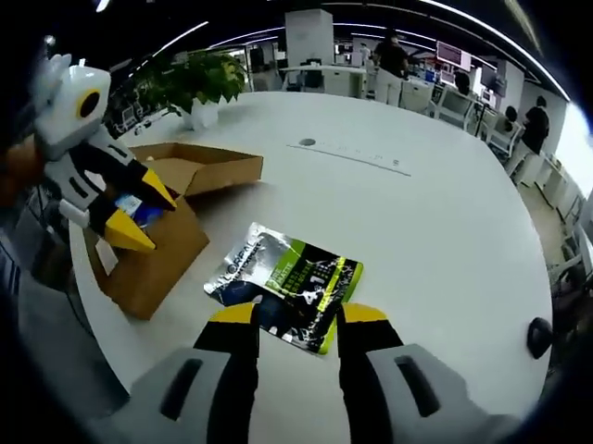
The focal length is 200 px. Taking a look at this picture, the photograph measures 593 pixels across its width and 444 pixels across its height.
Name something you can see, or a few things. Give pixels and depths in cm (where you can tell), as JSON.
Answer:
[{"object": "potted plant", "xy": [199, 79], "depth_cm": 45.2}, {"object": "white table", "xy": [436, 213], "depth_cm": 27.4}, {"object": "shoe box", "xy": [157, 250]}]

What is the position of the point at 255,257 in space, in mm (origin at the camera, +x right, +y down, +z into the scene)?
(-53, 49, 238)

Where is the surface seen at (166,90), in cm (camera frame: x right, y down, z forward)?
(-43.4, -42.5, 43.0)

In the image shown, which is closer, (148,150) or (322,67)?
(148,150)

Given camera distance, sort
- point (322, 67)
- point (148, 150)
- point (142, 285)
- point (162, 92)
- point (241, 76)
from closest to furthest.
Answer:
point (142, 285) < point (148, 150) < point (162, 92) < point (241, 76) < point (322, 67)

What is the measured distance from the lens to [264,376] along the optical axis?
14.5cm

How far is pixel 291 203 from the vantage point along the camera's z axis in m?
0.305

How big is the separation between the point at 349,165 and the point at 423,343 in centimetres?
33.3

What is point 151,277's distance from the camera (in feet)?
0.567

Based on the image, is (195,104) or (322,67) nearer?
(195,104)

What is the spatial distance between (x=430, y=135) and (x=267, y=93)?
838mm

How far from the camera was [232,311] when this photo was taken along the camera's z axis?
92mm

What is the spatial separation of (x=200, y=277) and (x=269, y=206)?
0.489ft

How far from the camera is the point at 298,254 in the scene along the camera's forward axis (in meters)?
0.239

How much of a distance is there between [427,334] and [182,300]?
29.9 centimetres

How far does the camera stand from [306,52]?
12.512ft

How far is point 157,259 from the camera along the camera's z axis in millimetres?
178

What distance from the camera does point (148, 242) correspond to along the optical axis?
124mm
